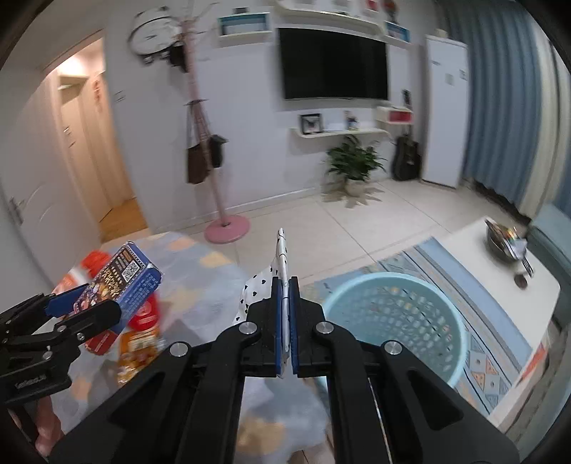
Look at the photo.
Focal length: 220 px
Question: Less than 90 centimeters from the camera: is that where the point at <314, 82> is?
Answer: No

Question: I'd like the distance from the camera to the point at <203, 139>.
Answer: 124 centimeters

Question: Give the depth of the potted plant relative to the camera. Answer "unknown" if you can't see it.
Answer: 171 centimeters

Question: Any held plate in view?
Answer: No

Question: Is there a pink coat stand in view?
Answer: Yes

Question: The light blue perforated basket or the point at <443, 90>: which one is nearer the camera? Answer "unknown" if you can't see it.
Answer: The light blue perforated basket

